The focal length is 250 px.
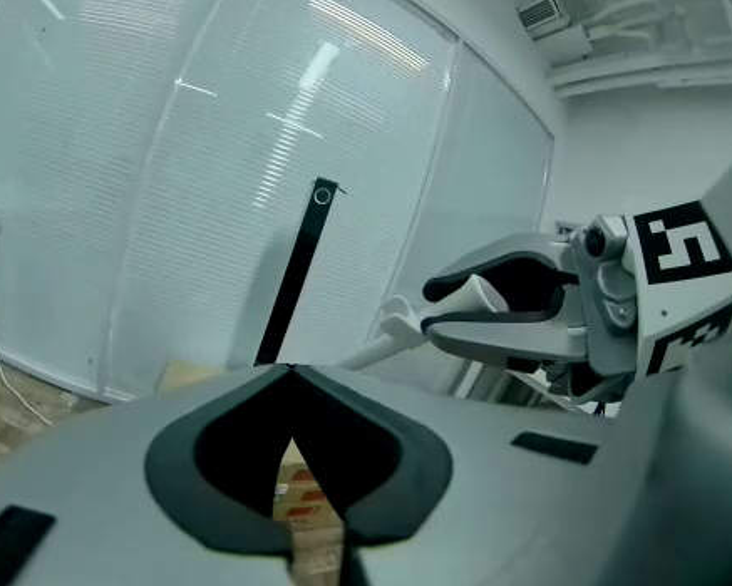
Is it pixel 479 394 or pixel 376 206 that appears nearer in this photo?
pixel 376 206

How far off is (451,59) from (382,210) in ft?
3.17

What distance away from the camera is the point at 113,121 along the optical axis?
0.45 metres

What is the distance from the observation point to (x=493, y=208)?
4.838 feet

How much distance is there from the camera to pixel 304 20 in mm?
641

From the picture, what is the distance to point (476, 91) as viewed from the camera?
1.17 m

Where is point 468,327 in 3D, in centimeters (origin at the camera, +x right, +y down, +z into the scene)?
(6.4, 2.2, 16.3)

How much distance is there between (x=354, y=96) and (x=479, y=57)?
976mm

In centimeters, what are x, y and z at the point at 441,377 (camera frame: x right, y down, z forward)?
(51.5, 57.2, 175.9)

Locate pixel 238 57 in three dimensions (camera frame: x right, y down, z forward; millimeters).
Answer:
(-420, -861, 589)

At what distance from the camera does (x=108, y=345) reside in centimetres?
70.7

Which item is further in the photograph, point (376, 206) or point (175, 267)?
point (376, 206)

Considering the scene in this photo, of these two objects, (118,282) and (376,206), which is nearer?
(118,282)

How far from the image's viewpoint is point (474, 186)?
1.35 meters

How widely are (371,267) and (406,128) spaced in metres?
0.67

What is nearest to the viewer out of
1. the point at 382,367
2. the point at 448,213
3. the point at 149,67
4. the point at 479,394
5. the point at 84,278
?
the point at 149,67

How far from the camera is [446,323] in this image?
170 millimetres

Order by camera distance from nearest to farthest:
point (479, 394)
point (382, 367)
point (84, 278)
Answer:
point (84, 278) < point (382, 367) < point (479, 394)

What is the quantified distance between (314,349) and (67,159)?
1.31 m

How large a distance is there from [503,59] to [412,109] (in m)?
0.98

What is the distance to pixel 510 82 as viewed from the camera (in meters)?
1.27

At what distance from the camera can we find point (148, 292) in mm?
730

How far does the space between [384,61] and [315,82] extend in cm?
37.8
